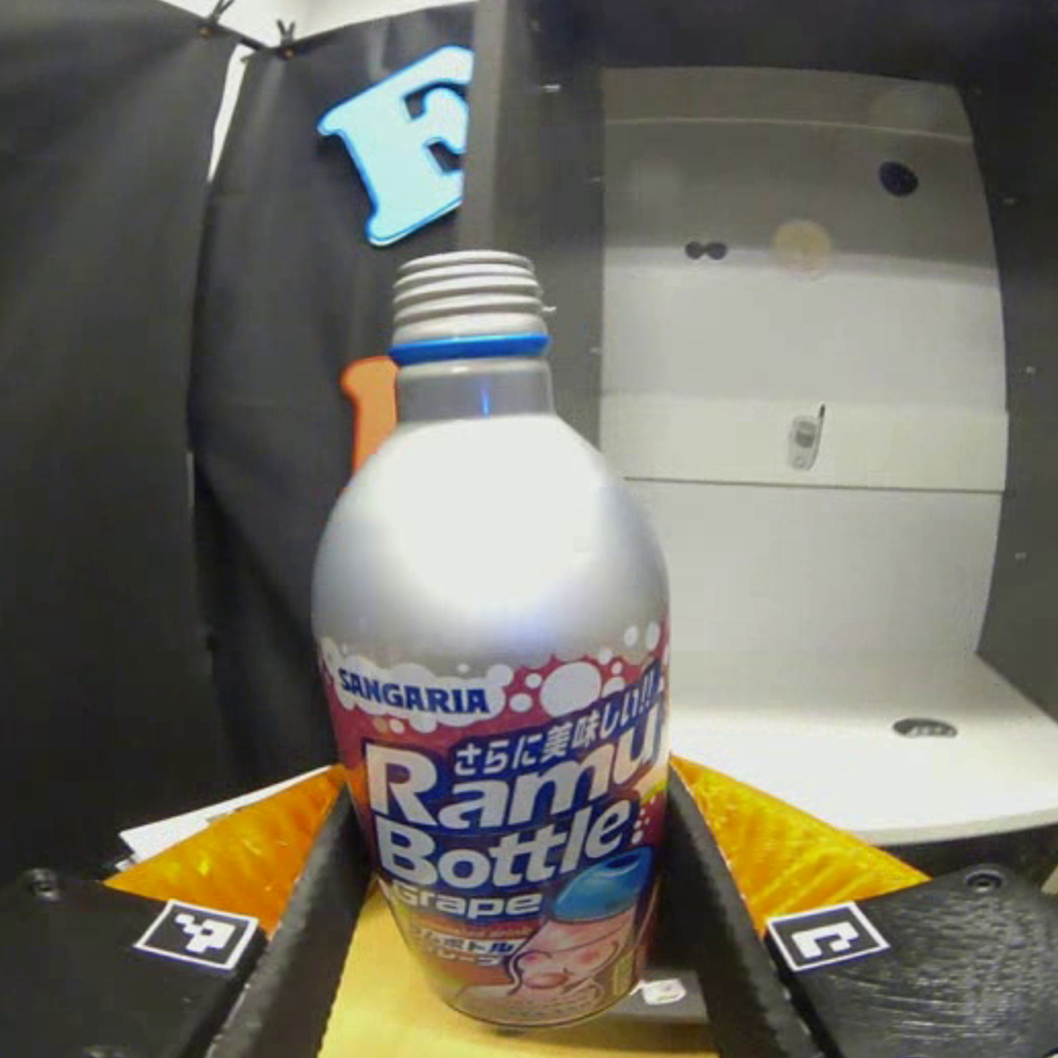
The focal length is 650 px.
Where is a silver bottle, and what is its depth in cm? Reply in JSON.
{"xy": [490, 569], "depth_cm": 8.5}
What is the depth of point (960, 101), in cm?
42.8
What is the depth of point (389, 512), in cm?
9.2
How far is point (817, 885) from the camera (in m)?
0.08
